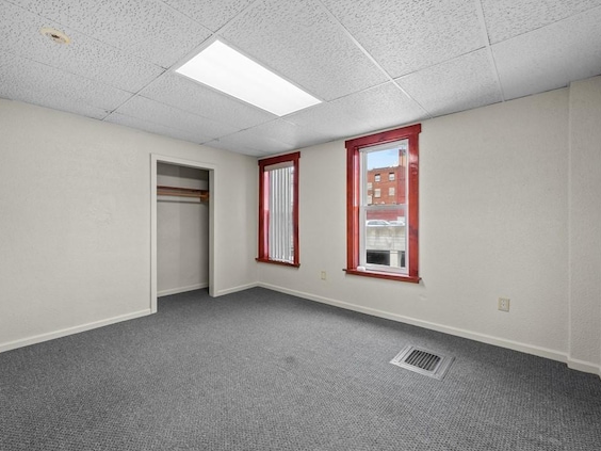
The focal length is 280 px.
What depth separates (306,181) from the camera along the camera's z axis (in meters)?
4.29

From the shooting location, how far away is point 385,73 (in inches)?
85.5

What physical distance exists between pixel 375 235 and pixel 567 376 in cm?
211

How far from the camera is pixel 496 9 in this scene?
60.8 inches

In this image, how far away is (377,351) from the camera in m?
2.63

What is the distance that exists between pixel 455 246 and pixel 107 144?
13.2 ft

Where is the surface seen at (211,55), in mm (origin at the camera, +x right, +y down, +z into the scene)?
(-627, -1187, 1953)

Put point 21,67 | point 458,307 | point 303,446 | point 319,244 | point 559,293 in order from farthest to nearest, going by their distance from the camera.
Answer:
point 319,244
point 458,307
point 559,293
point 21,67
point 303,446

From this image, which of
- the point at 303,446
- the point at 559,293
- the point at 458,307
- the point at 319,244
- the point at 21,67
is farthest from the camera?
the point at 319,244

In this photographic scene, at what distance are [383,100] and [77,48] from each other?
240cm

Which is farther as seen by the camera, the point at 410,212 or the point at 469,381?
the point at 410,212

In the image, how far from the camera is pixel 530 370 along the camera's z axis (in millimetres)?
2319

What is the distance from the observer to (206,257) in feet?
16.4

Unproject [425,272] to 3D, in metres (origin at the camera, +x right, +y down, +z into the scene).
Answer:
(1.39, 0.53, 3.20)

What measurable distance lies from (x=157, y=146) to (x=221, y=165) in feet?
3.34

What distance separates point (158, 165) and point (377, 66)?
142 inches

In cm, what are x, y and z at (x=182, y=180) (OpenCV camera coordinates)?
(-199, -75, 468)

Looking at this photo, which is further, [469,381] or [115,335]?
[115,335]

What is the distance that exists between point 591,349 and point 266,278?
3.89 m

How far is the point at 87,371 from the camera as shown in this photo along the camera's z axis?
2182 millimetres

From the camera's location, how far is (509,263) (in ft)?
8.89

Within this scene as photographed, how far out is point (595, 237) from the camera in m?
2.27

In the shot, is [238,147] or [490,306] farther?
[238,147]
